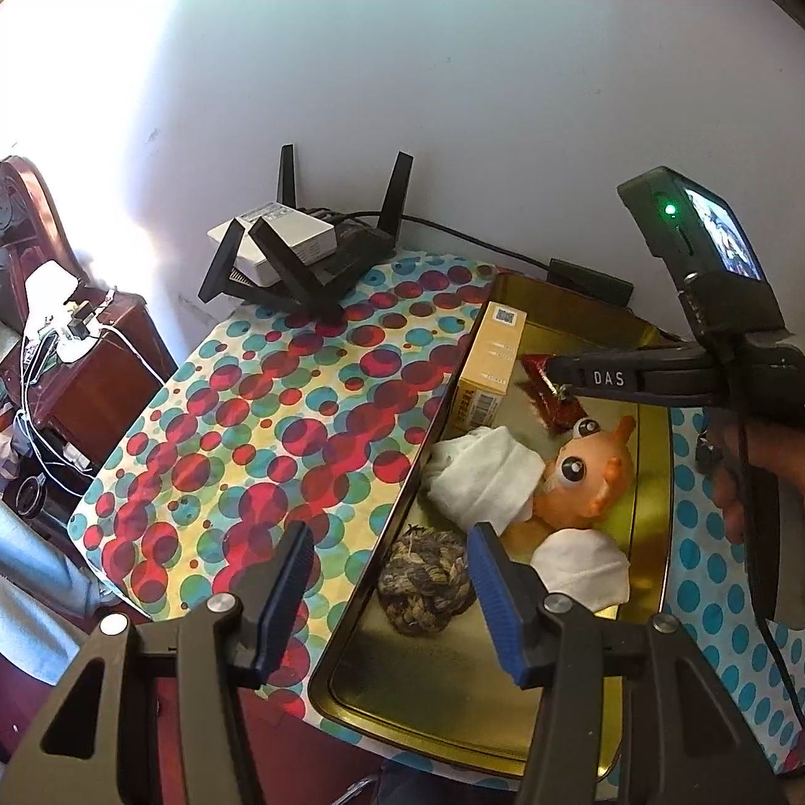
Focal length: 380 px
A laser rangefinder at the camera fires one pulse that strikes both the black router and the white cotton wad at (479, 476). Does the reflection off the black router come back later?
Yes

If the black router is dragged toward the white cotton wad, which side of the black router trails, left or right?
Left

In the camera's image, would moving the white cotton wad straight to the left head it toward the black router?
Yes

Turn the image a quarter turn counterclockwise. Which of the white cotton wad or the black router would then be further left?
The black router

